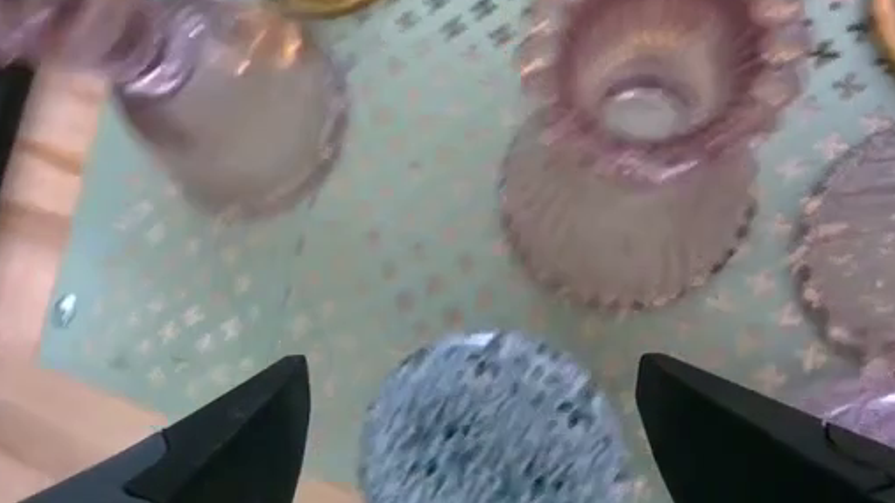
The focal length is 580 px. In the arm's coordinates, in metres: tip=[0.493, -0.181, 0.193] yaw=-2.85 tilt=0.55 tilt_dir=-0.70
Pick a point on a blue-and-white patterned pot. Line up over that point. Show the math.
Blue-and-white patterned pot: pixel (486, 463)
Going straight down, the gripper lands at: (510, 381)
Offset right in the image ≈ -0.005 m
Offset up in the image ≈ -0.018 m
Image right, in the arm's axes = (cos(yaw), sin(yaw)) = (cos(-2.85), sin(-2.85)) = (-0.958, -0.287)
Image up, in the arm's axes = (-sin(yaw), cos(yaw)) = (0.287, -0.958)
Move = offset right × image right + offset up × image up = -0.005 × (-0.958, -0.287) + (-0.018) × (0.287, -0.958) = (0.000, 0.019) m
Goal = tip + move = (0.493, -0.181) + (0.000, 0.019) = (0.493, -0.162) m
Length of the move = √(0.000² + 0.019²) = 0.019 m
Already lined up (within 0.02 m)? 0.019 < 0.02, so yes
